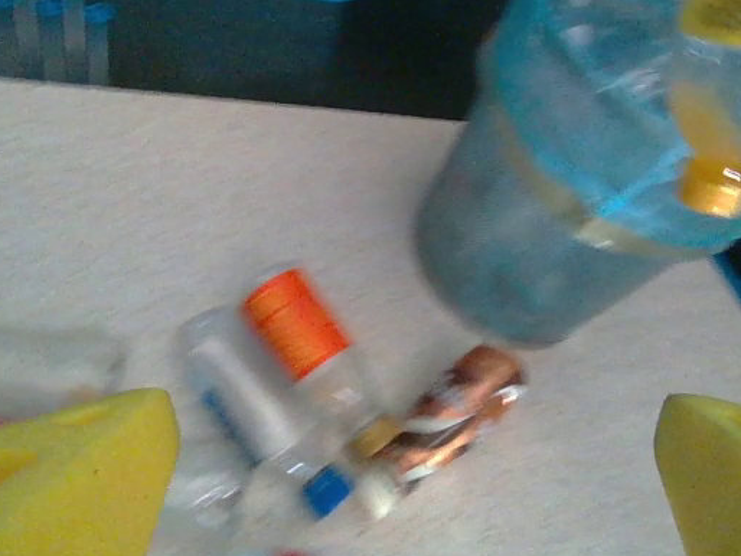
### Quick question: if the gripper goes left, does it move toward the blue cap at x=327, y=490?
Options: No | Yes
Yes

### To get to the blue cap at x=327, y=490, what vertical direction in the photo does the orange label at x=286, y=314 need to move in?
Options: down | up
down

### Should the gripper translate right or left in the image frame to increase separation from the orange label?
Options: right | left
right

